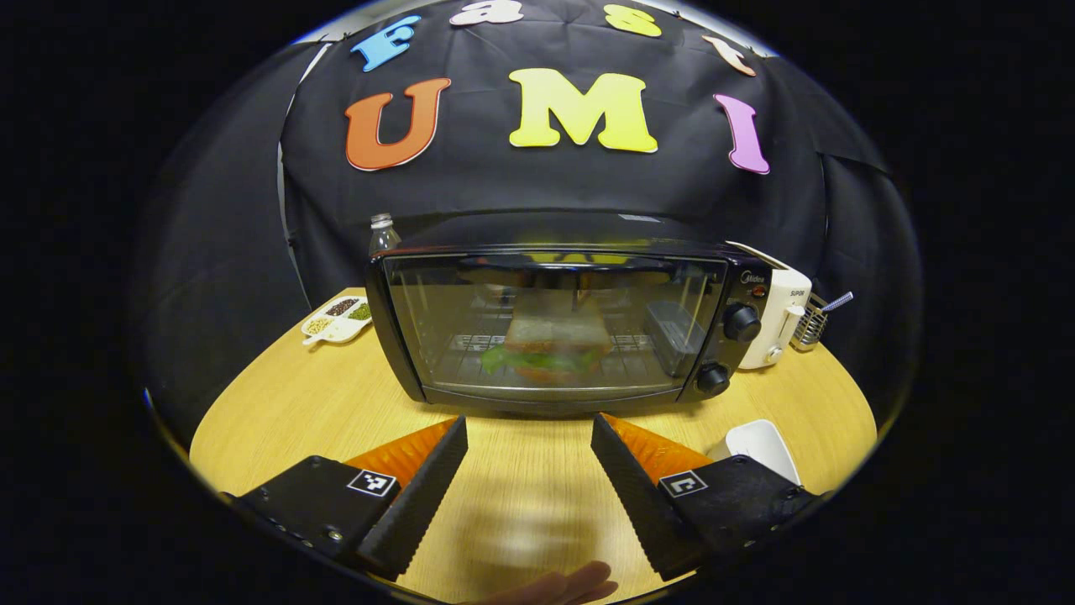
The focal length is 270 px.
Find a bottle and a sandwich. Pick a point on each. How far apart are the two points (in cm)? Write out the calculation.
Bottle: pixel (386, 240), depth: about 29.0 cm
Sandwich: pixel (558, 341), depth: about 19.4 cm
Gap across the image: about 23.7 cm
Depth gap = 29.0 - 19.4 = 9.6 cm
Distance = sqrt(gap across the image^2 + depth gap^2) = sqrt(23.7^2 + 9.6^2) = 25.6 cm
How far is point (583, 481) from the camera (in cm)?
17.9
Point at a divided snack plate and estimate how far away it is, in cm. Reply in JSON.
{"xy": [341, 330], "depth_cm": 36.0}
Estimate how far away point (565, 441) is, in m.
0.221
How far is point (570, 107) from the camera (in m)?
0.420
